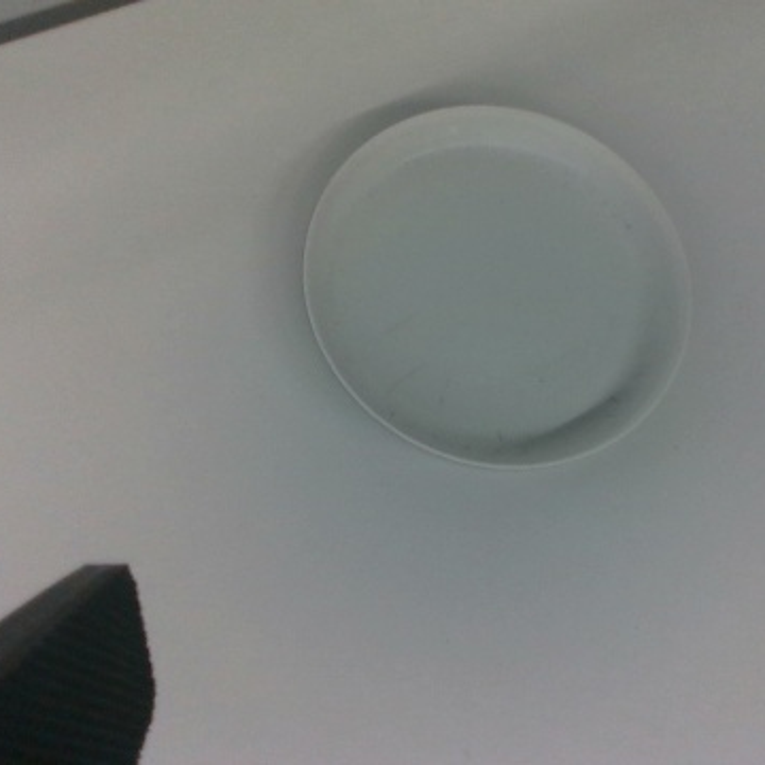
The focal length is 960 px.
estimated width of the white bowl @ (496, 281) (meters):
0.187
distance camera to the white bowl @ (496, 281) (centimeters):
47.9
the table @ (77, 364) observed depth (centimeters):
42.4
